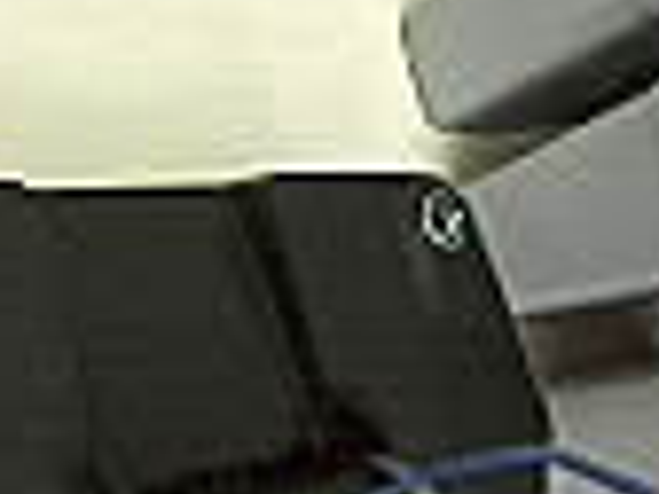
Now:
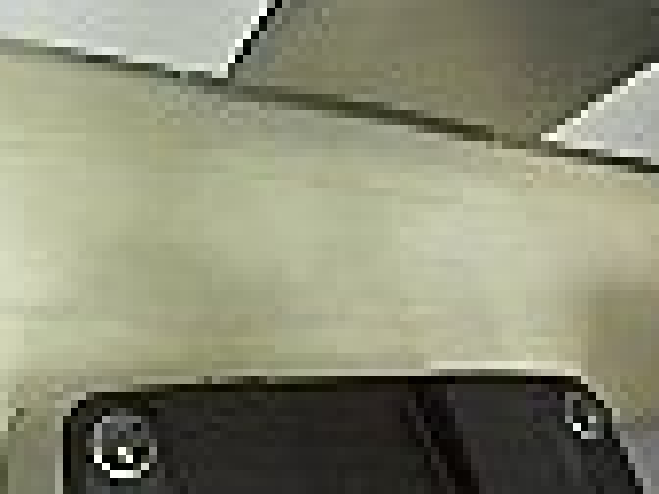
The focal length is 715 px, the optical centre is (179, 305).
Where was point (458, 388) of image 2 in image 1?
[286, 186]
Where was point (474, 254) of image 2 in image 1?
[359, 55]
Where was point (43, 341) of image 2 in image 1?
out of view
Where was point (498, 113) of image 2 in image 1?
out of view
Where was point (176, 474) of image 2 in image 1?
out of view
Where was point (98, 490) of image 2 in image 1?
out of view
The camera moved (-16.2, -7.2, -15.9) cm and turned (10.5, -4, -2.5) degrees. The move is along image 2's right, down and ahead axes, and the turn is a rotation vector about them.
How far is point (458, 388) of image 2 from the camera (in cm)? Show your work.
Same point in image 1: (286, 186)
Lens distortion: small
Without the rotation = (286, 186) rotated by (-10.5, 4, 2.5) degrees = (338, 323)
Disparity in x = 338 − 458 = -120 px
Pixels from centre = 338 − 179 = 159 px
Depth = (focal length × move right − pixels from centre × move ahead) / disparity = (715 × (-16.2) − 159 × (-15.9)) / (-120) = (-11583 − (-2528.1)) / (-120) = -9054.9 / (-120) = 75.5 cm
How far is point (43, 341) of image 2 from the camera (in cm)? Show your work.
Same point in image 1: out of view, so can't triangulate
Estimated depth ≈ 89.5 cm
